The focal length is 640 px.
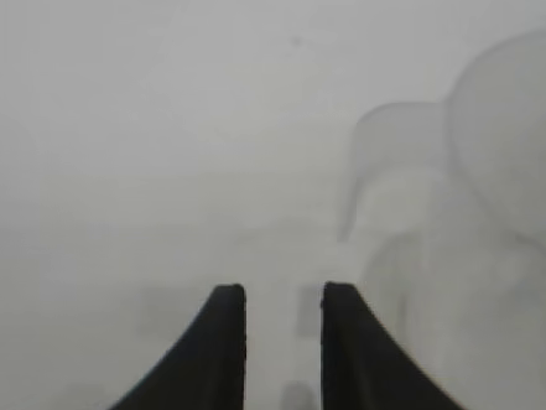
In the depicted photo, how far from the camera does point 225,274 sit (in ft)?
0.628

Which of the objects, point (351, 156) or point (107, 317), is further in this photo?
point (351, 156)

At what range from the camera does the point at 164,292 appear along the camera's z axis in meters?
0.187

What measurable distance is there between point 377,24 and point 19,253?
171mm

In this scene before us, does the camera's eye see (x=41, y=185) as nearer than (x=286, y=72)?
Yes

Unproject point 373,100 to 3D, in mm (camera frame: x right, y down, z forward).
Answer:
(38, -40, 242)

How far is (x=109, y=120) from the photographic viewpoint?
231 mm

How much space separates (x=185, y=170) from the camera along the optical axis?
0.217 metres

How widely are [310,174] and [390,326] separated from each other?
0.061 metres

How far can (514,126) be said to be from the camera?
0.235 m

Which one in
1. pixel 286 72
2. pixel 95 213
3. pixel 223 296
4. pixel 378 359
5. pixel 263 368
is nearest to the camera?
pixel 378 359

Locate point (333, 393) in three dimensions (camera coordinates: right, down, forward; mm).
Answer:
(10, 31, 106)

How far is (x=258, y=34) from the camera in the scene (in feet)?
0.872

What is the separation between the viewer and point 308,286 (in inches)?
7.46

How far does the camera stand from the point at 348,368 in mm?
90

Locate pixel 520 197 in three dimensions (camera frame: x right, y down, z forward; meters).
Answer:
(0.083, -0.003, 0.214)

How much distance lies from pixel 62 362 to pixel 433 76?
0.171 meters

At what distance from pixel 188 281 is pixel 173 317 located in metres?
0.012

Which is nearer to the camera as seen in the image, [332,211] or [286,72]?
[332,211]

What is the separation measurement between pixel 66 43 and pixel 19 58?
1.9 centimetres

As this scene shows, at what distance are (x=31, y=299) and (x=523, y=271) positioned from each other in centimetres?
14.5

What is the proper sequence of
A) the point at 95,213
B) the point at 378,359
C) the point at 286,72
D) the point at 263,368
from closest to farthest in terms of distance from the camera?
the point at 378,359, the point at 263,368, the point at 95,213, the point at 286,72

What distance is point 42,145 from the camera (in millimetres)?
222
